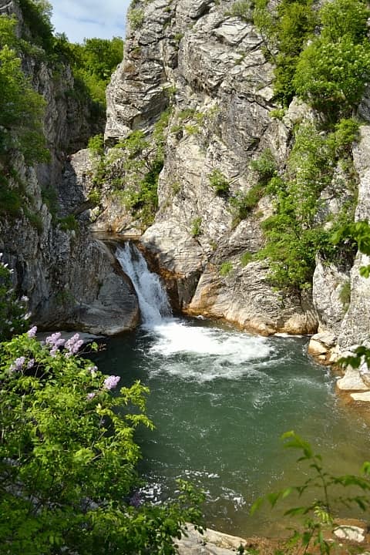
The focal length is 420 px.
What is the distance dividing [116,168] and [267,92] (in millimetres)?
16664

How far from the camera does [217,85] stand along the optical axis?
24.0 m

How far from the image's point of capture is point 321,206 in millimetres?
17172

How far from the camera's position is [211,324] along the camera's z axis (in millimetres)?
20031

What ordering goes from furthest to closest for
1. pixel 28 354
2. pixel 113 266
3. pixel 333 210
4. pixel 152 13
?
pixel 152 13 → pixel 113 266 → pixel 333 210 → pixel 28 354

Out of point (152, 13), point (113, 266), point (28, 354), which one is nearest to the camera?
point (28, 354)

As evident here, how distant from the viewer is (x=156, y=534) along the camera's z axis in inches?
165

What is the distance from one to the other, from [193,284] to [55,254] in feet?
24.7

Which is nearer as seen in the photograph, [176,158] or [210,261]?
[210,261]

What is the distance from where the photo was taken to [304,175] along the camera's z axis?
1723cm

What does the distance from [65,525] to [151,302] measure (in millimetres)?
17827

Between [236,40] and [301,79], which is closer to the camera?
[301,79]

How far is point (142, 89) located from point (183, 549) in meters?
32.8

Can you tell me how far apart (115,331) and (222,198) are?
906 cm

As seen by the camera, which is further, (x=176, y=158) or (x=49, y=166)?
(x=49, y=166)

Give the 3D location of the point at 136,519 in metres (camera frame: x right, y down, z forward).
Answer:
(-0.47, 2.35, 4.08)

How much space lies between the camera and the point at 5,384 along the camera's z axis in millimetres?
5332

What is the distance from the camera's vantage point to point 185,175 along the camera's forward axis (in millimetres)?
25172

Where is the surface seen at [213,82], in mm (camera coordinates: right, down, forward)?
(1658, -11161, 24109)

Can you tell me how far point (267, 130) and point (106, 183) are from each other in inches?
691

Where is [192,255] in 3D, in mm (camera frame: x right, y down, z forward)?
(389, -1168, 22359)

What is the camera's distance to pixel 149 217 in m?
31.6

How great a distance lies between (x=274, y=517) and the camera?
816 cm
